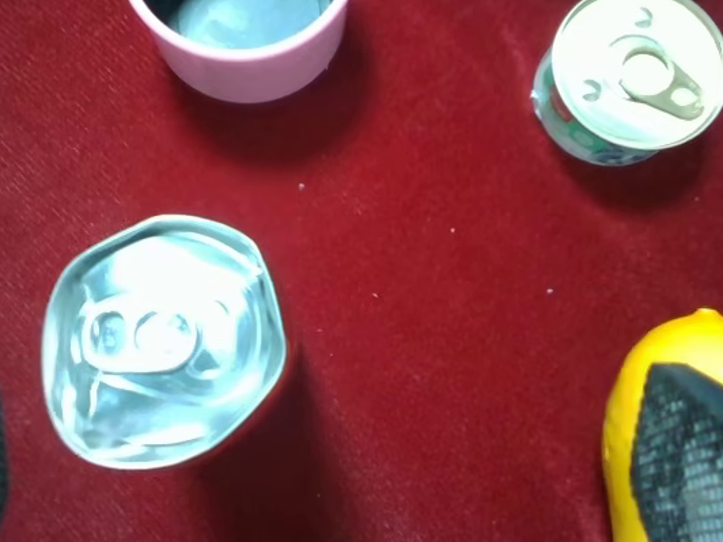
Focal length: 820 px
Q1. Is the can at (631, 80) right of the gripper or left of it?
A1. Right.

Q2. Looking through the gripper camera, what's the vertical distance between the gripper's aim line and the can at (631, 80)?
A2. Up by 0.2in.

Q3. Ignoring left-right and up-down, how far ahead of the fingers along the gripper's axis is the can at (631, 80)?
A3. About 8.1in.

